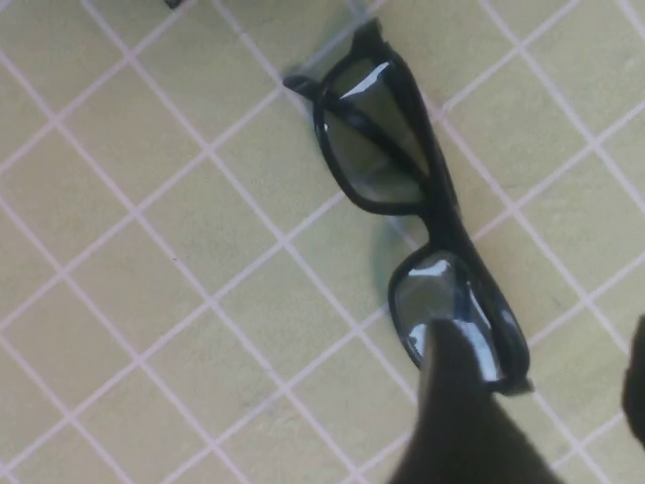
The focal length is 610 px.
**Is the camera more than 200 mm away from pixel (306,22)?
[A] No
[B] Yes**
[B]

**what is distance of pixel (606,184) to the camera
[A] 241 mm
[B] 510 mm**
[A]

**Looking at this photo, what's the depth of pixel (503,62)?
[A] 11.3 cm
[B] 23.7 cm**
[B]

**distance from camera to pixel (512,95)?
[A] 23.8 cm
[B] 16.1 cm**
[A]

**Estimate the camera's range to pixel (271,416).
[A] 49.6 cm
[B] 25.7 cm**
[B]

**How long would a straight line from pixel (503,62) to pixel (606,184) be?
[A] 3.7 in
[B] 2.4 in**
[B]

